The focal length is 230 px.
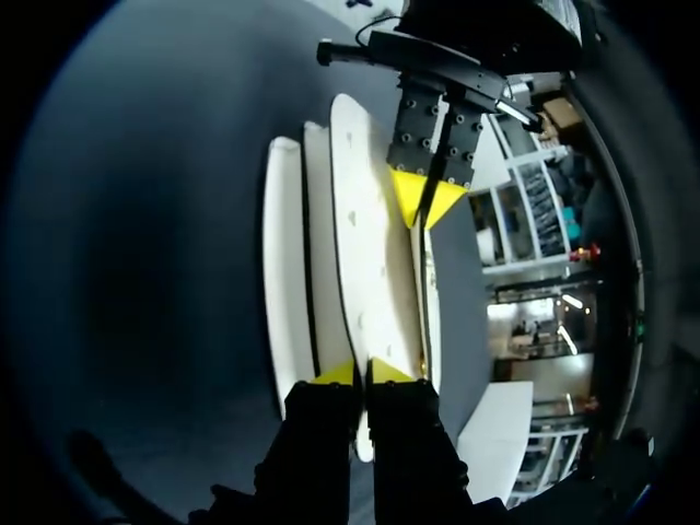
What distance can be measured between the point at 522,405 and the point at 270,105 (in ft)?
2.28

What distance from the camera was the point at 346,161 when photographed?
0.367ft

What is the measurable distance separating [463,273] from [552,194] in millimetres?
2388

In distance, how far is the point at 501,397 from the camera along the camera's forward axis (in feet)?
1.52

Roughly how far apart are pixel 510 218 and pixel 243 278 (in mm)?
2767

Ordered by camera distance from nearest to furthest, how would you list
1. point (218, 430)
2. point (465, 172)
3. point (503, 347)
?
1. point (218, 430)
2. point (465, 172)
3. point (503, 347)

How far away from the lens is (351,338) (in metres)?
0.10

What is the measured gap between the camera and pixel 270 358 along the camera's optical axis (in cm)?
12.7

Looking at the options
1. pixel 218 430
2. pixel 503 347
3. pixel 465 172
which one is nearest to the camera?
pixel 218 430

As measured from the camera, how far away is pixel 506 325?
331.7 cm

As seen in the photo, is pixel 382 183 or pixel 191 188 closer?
pixel 191 188

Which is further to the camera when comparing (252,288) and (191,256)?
(252,288)

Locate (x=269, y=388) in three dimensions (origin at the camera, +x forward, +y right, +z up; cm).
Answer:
(12.2, -5.6, -7.1)

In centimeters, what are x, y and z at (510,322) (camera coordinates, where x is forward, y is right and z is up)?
(328.1, 250.2, -83.5)

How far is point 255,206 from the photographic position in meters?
0.13

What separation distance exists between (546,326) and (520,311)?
557 millimetres

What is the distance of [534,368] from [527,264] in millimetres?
2276

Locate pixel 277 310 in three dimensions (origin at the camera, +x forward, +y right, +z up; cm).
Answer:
(12.8, -4.9, -2.2)

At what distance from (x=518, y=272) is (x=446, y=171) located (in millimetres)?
2510

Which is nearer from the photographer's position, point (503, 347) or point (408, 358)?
point (408, 358)

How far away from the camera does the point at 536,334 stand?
289.2cm

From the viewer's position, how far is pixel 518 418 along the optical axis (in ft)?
1.12

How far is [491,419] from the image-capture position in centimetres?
37.4
